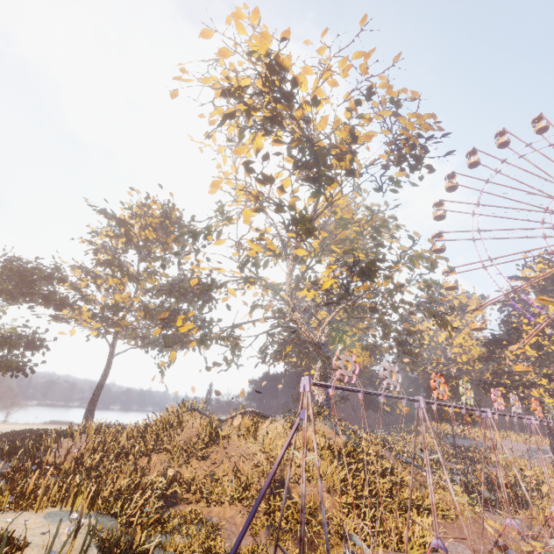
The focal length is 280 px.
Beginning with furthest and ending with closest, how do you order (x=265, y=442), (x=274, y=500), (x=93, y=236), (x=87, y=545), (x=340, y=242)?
(x=93, y=236) > (x=340, y=242) > (x=265, y=442) > (x=274, y=500) > (x=87, y=545)

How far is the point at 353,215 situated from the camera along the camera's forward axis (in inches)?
829

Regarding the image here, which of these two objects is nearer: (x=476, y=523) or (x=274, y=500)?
(x=274, y=500)

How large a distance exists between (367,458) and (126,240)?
3754cm

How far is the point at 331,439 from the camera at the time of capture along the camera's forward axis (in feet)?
65.5

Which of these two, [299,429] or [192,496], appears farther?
[299,429]

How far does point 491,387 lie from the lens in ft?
124

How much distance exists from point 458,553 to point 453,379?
37527 mm

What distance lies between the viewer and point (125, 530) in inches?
420

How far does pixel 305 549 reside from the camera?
1273 cm

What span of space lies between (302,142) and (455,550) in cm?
2200

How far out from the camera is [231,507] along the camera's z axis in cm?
1495

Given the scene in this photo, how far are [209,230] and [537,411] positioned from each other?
23612mm

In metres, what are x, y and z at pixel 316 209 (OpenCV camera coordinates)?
(3.13, -5.50, 22.55)

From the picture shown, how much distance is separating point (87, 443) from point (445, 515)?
23.1 metres

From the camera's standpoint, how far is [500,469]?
13.2 meters

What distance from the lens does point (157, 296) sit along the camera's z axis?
37.3m

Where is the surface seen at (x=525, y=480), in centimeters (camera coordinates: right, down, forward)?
(2743, 2246, 3092)

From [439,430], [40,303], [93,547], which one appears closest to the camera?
[93,547]

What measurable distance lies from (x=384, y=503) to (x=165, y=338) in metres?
17.9

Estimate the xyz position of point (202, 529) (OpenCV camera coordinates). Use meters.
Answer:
(-3.37, 11.29, 12.61)

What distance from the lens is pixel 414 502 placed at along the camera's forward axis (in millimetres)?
16059

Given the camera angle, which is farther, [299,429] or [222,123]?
[299,429]
